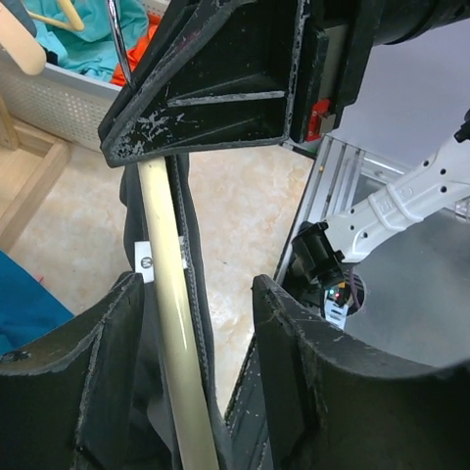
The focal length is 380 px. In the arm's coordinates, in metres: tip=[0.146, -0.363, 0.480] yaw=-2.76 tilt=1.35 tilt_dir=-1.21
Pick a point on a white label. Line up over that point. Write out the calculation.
White label: at (143, 247)
Going straight down, the gripper lands at: (177, 394)
Offset right in the image: about -0.022 m
Offset up in the image: about 0.017 m
Image right, in the arm's axes = (cos(yaw), sin(yaw)) = (cos(-2.76), sin(-2.76)) = (-0.928, -0.372)
Image up, in the arm's axes = (-sin(yaw), cos(yaw)) = (0.372, -0.928)
Move = offset right * image right + offset up * image up = -0.022 * (-0.928, -0.372) + 0.017 * (0.372, -0.928) = (0.027, -0.008) m
Target = tip + move = (0.146, -0.363) + (0.027, -0.008) = (0.173, -0.371) m
Distance to move = sqrt(0.027^2 + (-0.008)^2) = 0.028 m
Already lined up (within 0.02 m)? 0.028 >= 0.02, so no
